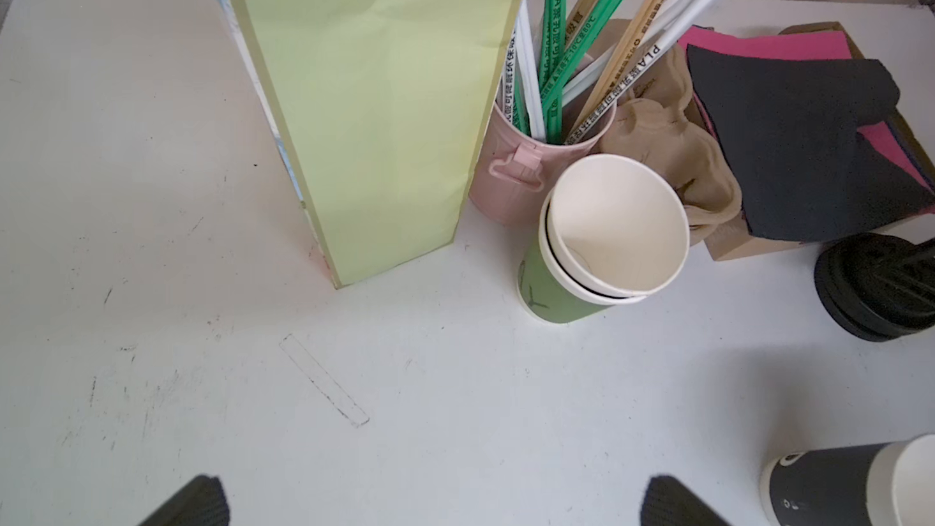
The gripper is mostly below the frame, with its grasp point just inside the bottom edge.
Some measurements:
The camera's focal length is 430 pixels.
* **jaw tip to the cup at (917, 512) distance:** 31.6 cm
